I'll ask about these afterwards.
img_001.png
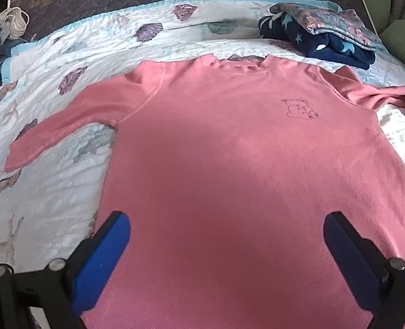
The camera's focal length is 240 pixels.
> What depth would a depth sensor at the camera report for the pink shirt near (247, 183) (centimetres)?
roughly 26.0 cm
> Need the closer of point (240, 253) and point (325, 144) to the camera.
point (240, 253)
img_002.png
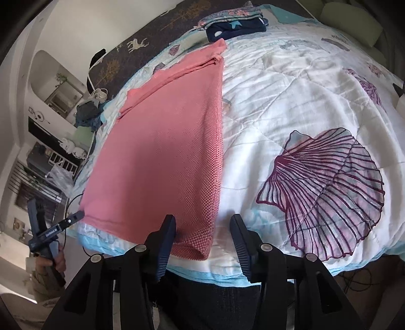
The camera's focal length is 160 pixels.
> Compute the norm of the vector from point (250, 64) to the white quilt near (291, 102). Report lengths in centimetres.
roughly 10.5 cm
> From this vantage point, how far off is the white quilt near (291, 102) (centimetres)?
roughly 10.9 cm
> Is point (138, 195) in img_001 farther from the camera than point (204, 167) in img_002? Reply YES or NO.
YES
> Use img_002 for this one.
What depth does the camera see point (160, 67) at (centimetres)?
roughly 67.3 cm
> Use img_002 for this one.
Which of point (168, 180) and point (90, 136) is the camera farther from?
point (90, 136)
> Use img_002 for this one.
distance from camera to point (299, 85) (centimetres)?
roughly 10.8 cm
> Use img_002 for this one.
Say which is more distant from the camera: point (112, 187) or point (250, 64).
point (112, 187)
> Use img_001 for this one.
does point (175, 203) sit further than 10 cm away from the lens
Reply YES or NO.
YES
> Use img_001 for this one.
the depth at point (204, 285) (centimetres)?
roughly 18.4 cm
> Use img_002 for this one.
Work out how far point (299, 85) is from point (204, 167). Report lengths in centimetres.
roughly 12.3 cm
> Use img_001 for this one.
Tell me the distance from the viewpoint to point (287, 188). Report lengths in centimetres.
roughly 25.3 cm
